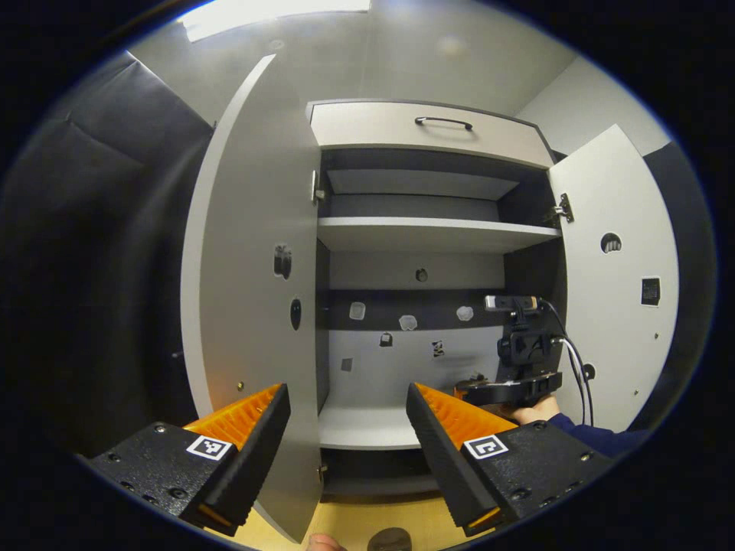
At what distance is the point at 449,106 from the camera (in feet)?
1.202

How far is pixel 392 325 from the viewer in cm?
59.2

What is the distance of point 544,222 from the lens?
39.3 cm

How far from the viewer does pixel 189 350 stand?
0.095 meters

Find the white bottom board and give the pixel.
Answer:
(360, 432)

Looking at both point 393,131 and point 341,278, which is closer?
point 393,131

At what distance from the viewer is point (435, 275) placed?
592mm

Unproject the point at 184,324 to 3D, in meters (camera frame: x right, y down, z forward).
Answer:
(-0.092, 0.028, 0.097)

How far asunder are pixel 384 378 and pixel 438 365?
0.470 feet

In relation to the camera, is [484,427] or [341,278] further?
[341,278]

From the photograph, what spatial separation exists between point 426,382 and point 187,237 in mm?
629

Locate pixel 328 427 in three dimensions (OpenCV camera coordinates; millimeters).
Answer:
(-73, 355, 408)

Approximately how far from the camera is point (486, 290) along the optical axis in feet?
1.899

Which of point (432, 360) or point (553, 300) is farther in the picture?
point (432, 360)

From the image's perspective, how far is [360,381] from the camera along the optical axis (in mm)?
583

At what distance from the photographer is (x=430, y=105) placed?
0.369 meters

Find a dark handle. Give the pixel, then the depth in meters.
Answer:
(443, 121), 0.360 meters

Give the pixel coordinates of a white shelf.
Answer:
(429,233)

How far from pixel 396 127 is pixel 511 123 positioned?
0.863 ft

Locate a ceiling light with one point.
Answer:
(276, 11)

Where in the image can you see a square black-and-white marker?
(209, 448)

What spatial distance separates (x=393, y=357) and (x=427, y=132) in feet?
1.879
